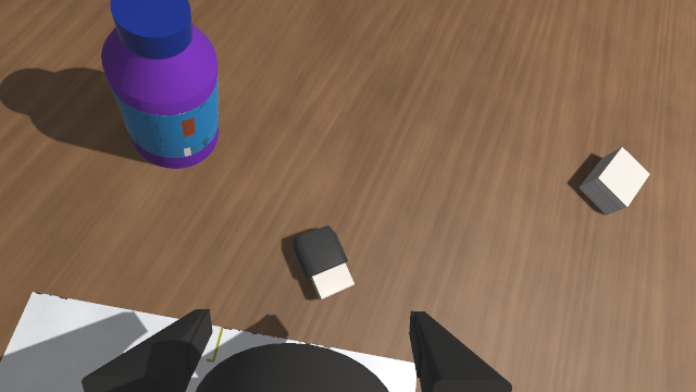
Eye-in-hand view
1. you need to point at the block - up or down in your camera picture?
A: down
B: up
B: up
2. Would lining up on the bottle mean heading right?
A: No
B: Yes
A: No
3. Looking at the image, how far left or right of the fingertips is the block?
A: 0.217m right
B: 0.217m left
A: 0.217m right
4. How far is pixel (306,119) displaced sideways from the gripper fingers?
0.014m left
5. How far must the arm move sideways so the gripper is aligned with pixel (649,369)?
A: 0.224m right
B: 0.224m left
A: 0.224m right
6. Q: in the end effector's frame, how should the end effector translate to align with pixel (469,208)?
A: 0.101m right, then 0.000m up
B: 0.101m left, then 0.000m up
A: 0.101m right, then 0.000m up
7. Tell me how much farther the gripper must advance to line up with the plug.
A: 0.104m
B: 0.037m
C: 0.062m
D: 0.022m
C: 0.062m
